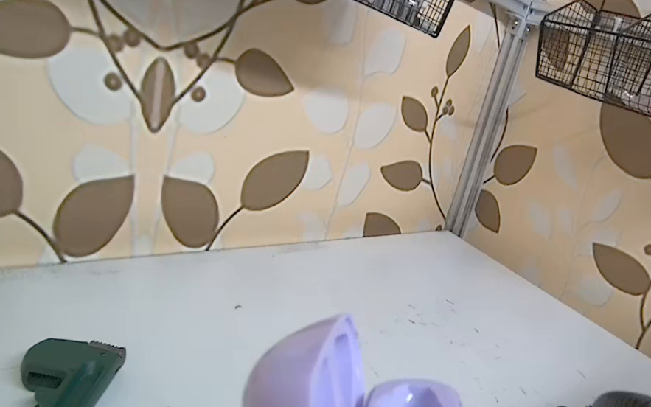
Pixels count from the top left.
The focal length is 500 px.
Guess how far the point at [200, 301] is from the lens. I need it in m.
0.553m

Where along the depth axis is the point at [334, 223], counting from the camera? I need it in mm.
812mm

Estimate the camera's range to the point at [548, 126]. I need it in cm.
85.4cm

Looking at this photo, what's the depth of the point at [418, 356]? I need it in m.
0.538m

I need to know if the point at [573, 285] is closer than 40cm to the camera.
no

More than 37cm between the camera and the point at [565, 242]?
yes

